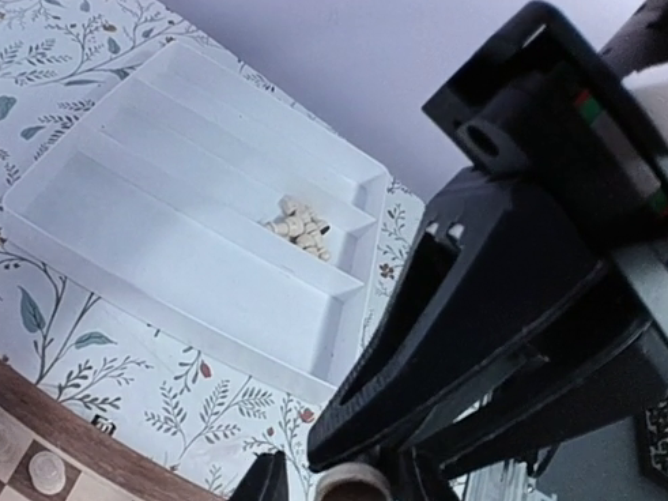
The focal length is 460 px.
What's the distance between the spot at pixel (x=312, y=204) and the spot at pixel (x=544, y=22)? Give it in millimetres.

About 364 millimetres, straight-line.

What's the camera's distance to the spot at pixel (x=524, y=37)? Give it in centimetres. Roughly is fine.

The camera is 7 centimetres from the spot at pixel (x=524, y=37).

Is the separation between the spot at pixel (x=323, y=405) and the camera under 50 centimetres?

Yes.

